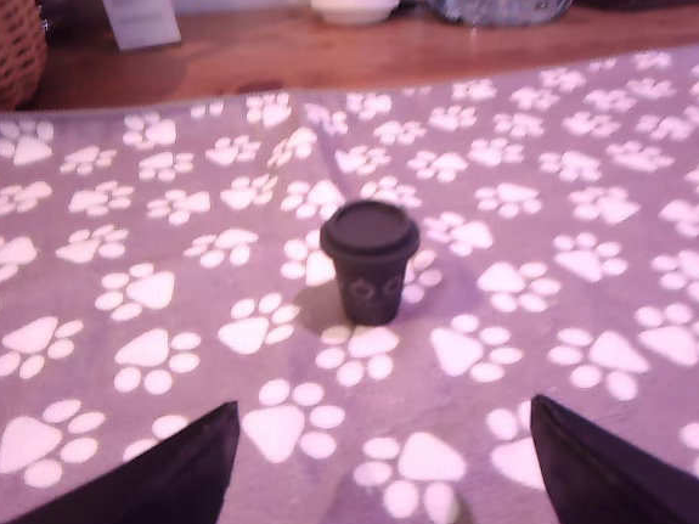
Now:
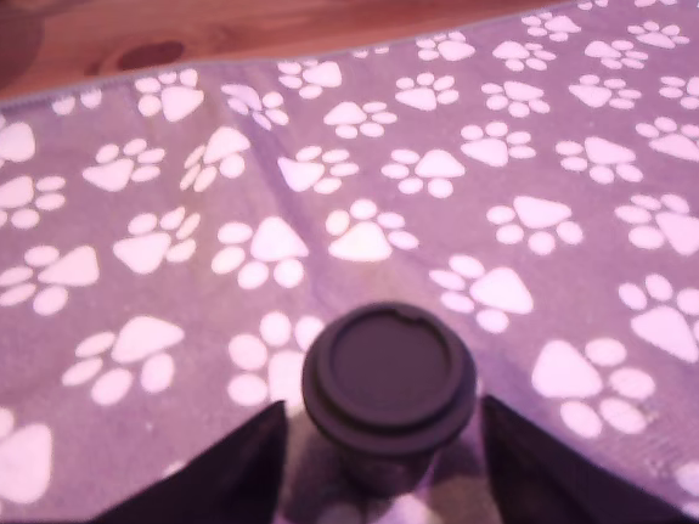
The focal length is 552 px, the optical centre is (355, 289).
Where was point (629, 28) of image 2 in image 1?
[628, 82]
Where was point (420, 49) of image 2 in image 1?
[455, 89]
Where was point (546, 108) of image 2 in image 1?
[541, 131]
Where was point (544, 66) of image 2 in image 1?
[548, 104]
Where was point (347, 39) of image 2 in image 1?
[400, 82]
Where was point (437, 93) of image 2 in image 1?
[460, 118]
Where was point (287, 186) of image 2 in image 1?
[339, 168]
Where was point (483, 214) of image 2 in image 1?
[472, 191]
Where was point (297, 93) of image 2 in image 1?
[357, 113]
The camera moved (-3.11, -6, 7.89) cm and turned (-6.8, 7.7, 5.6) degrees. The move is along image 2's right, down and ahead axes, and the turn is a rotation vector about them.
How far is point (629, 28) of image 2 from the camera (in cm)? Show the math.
Match in image 1: (628, 82)
Lens distortion: small
Without the rotation = (628, 82) rotated by (6.8, -7.7, -5.6) degrees = (529, -6)
Shift in x = 529 − 629 = -100 px
Pixels from centre = 529 − 355 = 174 px
Depth = (focal length × move right − pixels from centre × move ahead) / shift = (552 × (-3.11) − 174 × 7.89) / (-100) = (-1716.72 − 1372.86) / (-100) = -3089.58 / (-100) = 30.9 cm
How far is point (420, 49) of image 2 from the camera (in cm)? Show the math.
Match in image 1: (455, 89)
Lens distortion: small
Without the rotation = (455, 89) rotated by (6.8, -7.7, -5.6) degrees = (359, 9)
Shift in x = 359 − 420 = -61 px
Pixels from centre = 359 − 355 = 4 px
Depth = (focal length × move right − pixels from centre × move ahead) / shift = (552 × (-3.11) − 4 × 7.89) / (-61) = (-1716.72 − 31.56) / (-61) = -1748.28 / (-61) = 28.7 cm
